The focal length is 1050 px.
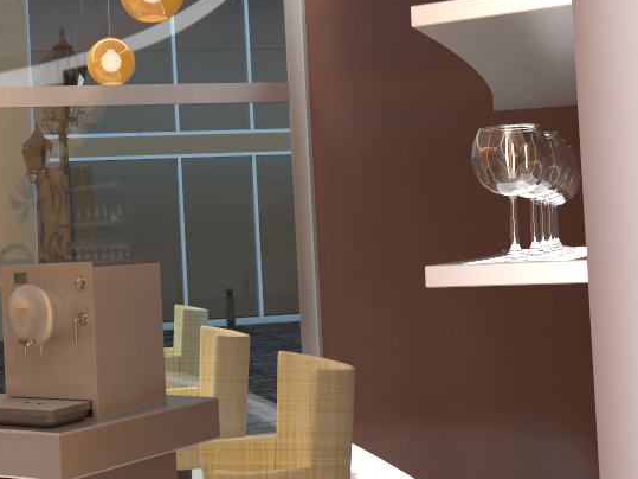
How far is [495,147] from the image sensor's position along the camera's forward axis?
1707 mm

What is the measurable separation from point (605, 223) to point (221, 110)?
6.12m

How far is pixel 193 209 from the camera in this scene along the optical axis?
7482mm

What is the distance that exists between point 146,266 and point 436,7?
100 cm

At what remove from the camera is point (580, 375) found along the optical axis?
11.1 ft

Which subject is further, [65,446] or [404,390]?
[404,390]

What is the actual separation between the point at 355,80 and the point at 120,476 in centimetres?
467

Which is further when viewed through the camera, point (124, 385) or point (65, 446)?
point (124, 385)

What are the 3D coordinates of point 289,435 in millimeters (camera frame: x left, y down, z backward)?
(122, 796, -4284)

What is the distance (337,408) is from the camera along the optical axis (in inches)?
148

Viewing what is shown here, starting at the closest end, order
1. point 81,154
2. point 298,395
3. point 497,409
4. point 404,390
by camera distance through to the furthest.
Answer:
point 298,395, point 497,409, point 404,390, point 81,154

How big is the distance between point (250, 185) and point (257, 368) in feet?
4.33

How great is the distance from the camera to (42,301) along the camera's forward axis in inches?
86.7

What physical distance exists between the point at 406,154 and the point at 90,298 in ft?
12.5

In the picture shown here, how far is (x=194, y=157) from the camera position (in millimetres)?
7490

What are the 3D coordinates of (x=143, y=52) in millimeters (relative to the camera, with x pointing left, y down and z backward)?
(1249, -1330, -7395)

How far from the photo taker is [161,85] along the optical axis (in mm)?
7418

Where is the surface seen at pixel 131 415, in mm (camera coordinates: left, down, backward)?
(409, 385, -2276)

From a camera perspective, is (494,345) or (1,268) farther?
(494,345)

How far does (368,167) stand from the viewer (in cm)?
652

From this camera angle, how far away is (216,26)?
24.8 feet

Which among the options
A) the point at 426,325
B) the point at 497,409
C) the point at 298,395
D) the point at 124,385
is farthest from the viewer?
the point at 426,325

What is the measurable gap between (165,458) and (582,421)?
58.9 inches
